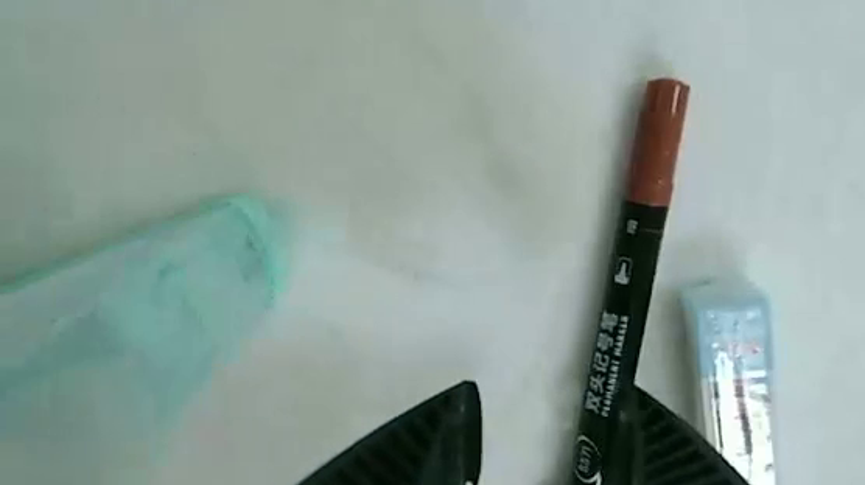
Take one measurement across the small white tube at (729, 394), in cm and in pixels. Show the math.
True size ≈ 1.6 cm
Edges: (698, 398), (770, 391)
Size in the image = √((770 − 698)² + (398 − 391)²) = 72 px
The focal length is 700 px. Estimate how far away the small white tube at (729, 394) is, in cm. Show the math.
Distance = focal length × true size / size in the image = 700 × 1.6 / 72 = 15.6 cm
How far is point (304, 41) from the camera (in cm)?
13.4
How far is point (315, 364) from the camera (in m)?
0.16
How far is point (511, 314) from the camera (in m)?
0.15
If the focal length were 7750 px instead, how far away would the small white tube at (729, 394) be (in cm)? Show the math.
Distance = focal length × true size / size in the image = 7750 × 1.6 / 72 = 172.2 cm
